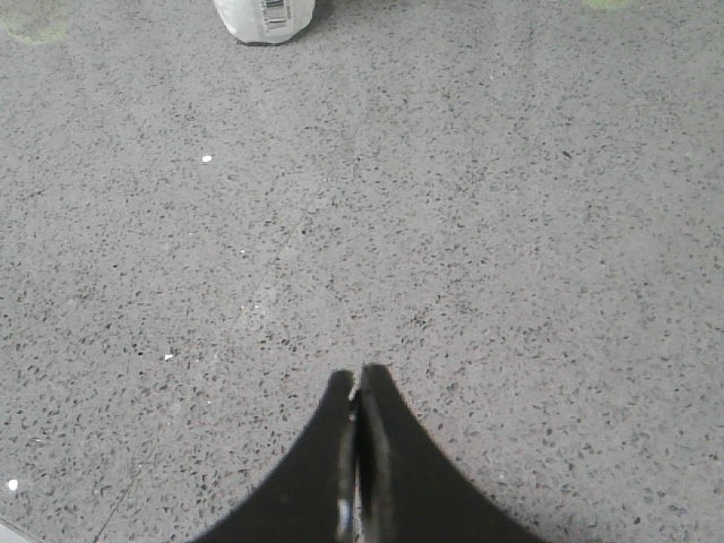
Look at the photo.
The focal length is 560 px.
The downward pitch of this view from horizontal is 55 degrees.
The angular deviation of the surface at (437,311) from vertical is 90 degrees.
